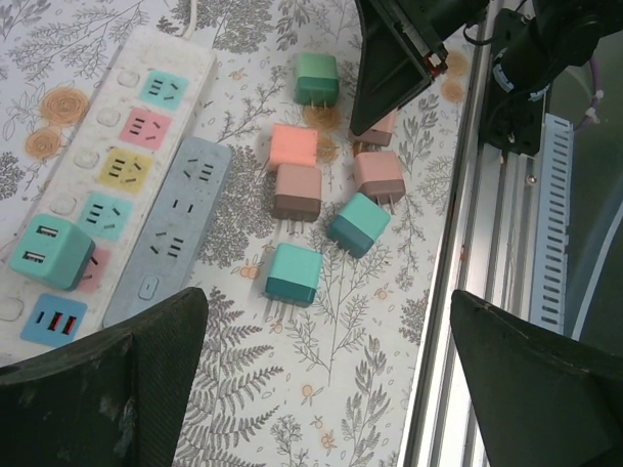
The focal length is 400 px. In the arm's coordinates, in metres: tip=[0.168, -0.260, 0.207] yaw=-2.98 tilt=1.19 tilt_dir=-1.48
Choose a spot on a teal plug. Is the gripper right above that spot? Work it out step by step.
Teal plug: at (53, 253)
Where the gripper would land: (287, 340)
Error right in the image ≈ -0.157 m
Error up in the image ≈ 0.044 m
Image right, in the arm's axes = (cos(yaw), sin(yaw)) = (cos(-2.98), sin(-2.98)) = (-0.987, -0.161)
Image up, in the arm's axes = (-sin(yaw), cos(yaw)) = (0.161, -0.987)
Move = error right · image right + error up · image up = -0.157 · (-0.987, -0.161) + 0.044 · (0.161, -0.987) = (0.162, -0.018) m
New position = tip + move = (0.168, -0.260) + (0.162, -0.018) = (0.330, -0.278) m
Length of the move = √(0.162² + (-0.018)²) = 0.163 m
Lined up (within 0.02 m)? 0.163 ≥ 0.02, so no
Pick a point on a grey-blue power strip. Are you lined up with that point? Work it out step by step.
Grey-blue power strip: at (158, 270)
Where the gripper would land: (287, 340)
Error right in the image ≈ -0.104 m
Error up in the image ≈ 0.047 m
Image right, in the arm's axes = (cos(yaw), sin(yaw)) = (cos(-2.98), sin(-2.98)) = (-0.987, -0.161)
Image up, in the arm's axes = (-sin(yaw), cos(yaw)) = (0.161, -0.987)
Move = error right · image right + error up · image up = -0.104 · (-0.987, -0.161) + 0.047 · (0.161, -0.987) = (0.110, -0.030) m
New position = tip + move = (0.168, -0.260) + (0.110, -0.030) = (0.278, -0.290) m
Length of the move = √(0.110² + (-0.030)²) = 0.114 m
Lined up (within 0.02 m)? 0.114 ≥ 0.02, so no
